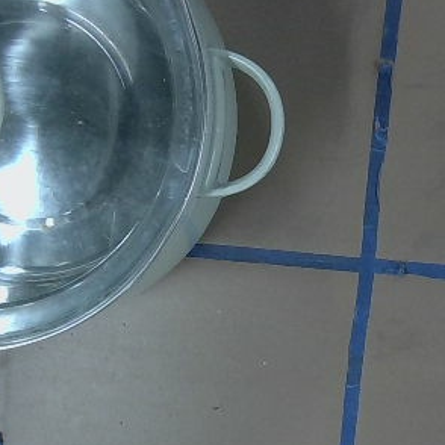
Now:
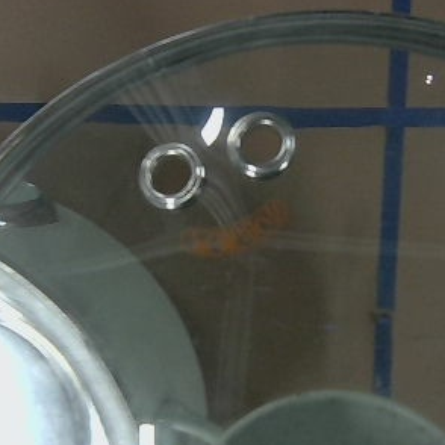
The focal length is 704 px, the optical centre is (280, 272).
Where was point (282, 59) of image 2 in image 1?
out of view
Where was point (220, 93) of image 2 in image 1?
out of view
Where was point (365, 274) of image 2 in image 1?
[373, 30]
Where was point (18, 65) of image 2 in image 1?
out of view
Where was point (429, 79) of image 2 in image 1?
out of view
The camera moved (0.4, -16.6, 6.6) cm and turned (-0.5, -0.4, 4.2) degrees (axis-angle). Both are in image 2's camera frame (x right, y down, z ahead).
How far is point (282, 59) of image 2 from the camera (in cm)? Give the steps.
Same point in image 1: out of view, so can't triangulate
Depth ≈ 36.1 cm
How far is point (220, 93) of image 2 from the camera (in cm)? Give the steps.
Same point in image 1: out of view, so can't triangulate
Depth ≈ 35.1 cm
